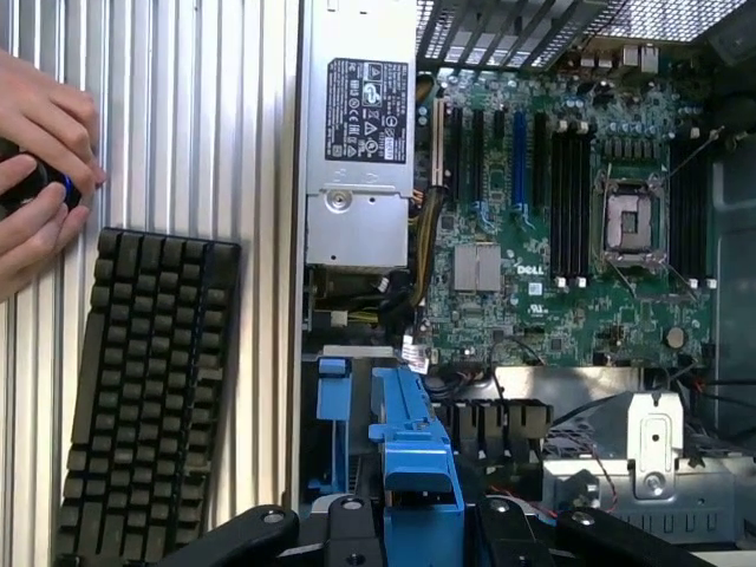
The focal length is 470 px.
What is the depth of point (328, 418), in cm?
29.4
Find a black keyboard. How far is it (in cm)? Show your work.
Pixel: (147, 390)
Edge pixels: (77, 395), (218, 415)
Size in the image = sqrt((218 - 77)^2 + (415 - 395)^2) = 142 px
Physical size ≈ 12.2 cm
Distance = focal length * physical size / size in the image = 470 * 12.2 / 142 = 40.4 cm
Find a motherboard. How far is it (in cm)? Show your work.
Pixel: (567, 225)
Edge pixels: (564, 365), (568, 75)
Size in the image = sqrt((568 - 564)^2 + (365 - 75)^2) = 290 px
Physical size ≈ 28.6 cm
Distance = focal length * physical size / size in the image = 470 * 28.6 / 290 = 46.4 cm
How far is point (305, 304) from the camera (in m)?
0.304
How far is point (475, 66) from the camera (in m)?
0.445
